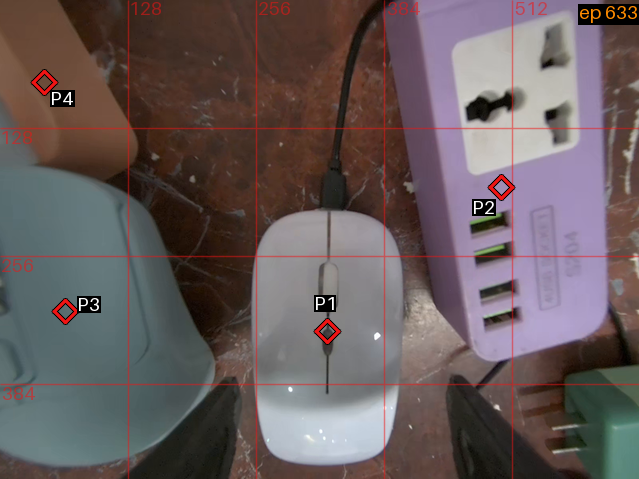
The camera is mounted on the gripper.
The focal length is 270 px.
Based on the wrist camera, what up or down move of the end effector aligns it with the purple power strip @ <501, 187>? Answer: Approximately 6.4 cm up.
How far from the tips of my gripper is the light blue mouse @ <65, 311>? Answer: That's about 8.2 cm.
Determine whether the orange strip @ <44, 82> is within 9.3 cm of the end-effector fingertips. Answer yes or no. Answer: no
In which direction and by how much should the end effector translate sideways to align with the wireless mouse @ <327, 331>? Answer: 0.6 cm to the left, approximately.
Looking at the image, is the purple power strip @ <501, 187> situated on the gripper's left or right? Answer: From what I can see, right.
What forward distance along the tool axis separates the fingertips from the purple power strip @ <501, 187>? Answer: 1.7 cm.
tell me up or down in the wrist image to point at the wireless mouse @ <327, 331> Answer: Move up in the image.
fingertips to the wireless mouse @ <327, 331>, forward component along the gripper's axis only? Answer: I'd say 0.9 cm.
